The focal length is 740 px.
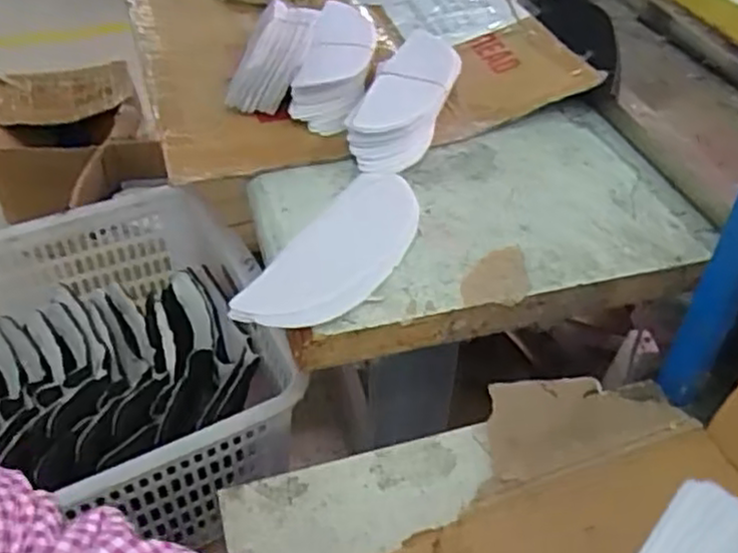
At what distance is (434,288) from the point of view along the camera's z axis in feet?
2.073

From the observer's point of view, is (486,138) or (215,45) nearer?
(486,138)

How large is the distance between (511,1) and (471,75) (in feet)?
0.479

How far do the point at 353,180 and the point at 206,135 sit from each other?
0.174 metres

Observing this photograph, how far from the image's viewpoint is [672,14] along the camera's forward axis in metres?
0.974

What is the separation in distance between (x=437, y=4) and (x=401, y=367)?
0.501 meters

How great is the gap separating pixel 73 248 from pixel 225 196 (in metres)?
0.329

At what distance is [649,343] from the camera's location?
1194 mm

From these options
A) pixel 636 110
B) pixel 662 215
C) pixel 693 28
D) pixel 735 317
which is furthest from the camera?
pixel 693 28

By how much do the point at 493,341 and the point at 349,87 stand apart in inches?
22.89

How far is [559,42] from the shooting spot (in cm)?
86.8

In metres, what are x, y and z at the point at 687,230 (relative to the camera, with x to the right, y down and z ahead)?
(0.299, -0.043, 0.696)

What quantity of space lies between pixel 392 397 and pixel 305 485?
18.64 inches

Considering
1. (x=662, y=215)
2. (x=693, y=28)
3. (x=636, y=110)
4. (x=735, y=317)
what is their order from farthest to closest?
(x=693, y=28)
(x=636, y=110)
(x=662, y=215)
(x=735, y=317)

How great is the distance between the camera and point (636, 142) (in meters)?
0.783

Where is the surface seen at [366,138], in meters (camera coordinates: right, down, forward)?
(-0.003, -0.139, 0.746)

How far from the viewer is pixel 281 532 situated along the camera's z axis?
20.86 inches

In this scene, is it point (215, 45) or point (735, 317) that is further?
point (215, 45)

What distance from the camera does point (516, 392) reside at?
1.904 feet

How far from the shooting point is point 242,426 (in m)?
0.713

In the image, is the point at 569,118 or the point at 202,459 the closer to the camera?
the point at 202,459

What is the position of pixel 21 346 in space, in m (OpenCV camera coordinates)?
(-0.401, 0.080, 0.856)

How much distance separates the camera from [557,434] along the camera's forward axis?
571 millimetres
